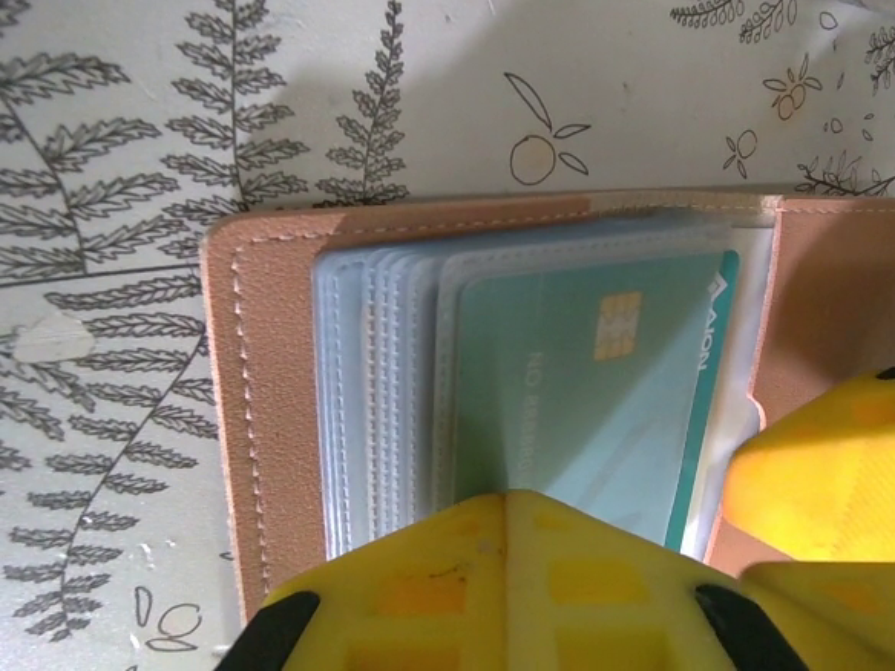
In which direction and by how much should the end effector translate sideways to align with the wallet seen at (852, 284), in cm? 7.6 cm right
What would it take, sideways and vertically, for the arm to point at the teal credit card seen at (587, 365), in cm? 1.2 cm right; 2.3 cm up
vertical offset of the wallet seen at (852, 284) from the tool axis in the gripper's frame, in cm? 1.9 cm up
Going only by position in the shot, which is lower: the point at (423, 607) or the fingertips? the point at (423, 607)
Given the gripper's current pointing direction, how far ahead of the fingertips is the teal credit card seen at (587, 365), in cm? about 1.0 cm
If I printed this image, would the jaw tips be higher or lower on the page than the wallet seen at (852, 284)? lower
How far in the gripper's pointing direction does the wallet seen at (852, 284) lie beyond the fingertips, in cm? about 5.0 cm
